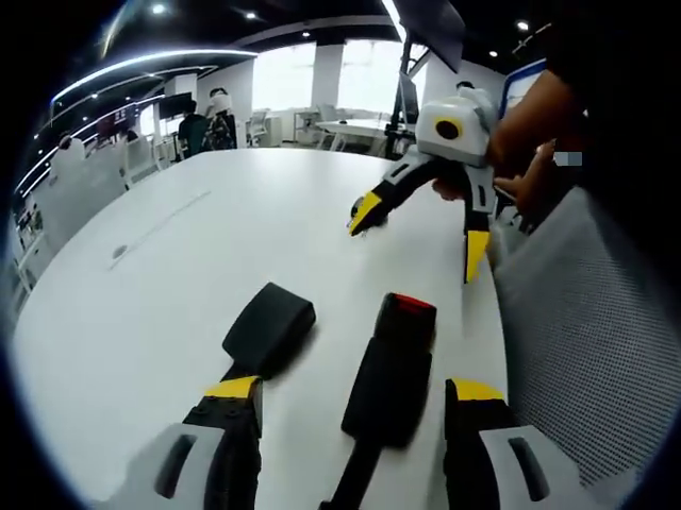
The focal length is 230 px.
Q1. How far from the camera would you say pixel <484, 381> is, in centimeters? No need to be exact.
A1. 16 cm.

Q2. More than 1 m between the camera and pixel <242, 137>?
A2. Yes.

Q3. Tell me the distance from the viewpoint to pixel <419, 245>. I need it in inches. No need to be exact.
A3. 12 in.

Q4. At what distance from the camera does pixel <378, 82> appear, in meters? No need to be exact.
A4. 3.27 m.

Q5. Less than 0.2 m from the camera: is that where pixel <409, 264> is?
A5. No.

